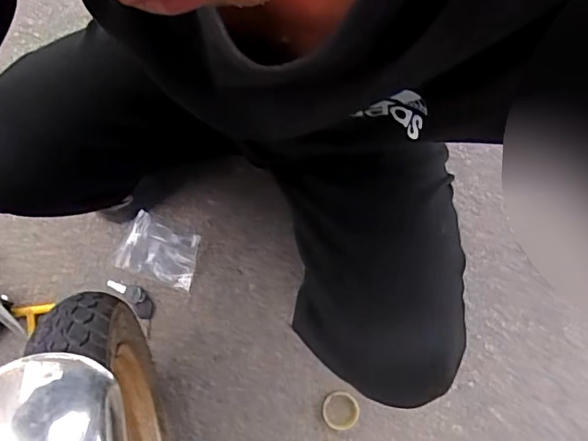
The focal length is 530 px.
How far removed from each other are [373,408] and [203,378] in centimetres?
26.0

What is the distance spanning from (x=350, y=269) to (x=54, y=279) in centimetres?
55.0

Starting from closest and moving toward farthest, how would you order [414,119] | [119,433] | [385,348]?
[414,119] < [119,433] < [385,348]

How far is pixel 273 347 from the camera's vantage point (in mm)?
807

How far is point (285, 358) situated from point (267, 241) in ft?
0.606

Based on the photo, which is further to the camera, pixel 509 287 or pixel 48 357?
pixel 509 287

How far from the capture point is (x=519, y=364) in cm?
84.3

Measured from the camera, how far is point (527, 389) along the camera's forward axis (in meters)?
0.831

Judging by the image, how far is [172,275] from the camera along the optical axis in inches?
31.93

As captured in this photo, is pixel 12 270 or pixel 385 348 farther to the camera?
pixel 12 270

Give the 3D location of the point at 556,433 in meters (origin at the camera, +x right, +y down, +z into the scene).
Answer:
(0.386, 0.315, 0.809)

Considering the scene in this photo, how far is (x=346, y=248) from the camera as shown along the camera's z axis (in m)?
0.514

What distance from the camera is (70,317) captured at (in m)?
0.484

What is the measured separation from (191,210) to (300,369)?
11.96 inches

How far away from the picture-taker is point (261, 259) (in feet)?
2.746

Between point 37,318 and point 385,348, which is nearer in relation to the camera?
point 385,348

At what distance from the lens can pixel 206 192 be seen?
2.811ft

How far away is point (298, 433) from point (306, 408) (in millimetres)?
38

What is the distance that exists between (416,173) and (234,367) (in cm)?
43.5

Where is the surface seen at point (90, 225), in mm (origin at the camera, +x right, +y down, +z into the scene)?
(-324, 8, 829)

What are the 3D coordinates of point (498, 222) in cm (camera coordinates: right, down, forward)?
(33.1, 0.3, 88.4)

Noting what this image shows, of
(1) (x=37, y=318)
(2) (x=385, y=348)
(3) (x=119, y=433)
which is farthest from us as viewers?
(1) (x=37, y=318)

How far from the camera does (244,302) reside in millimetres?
831
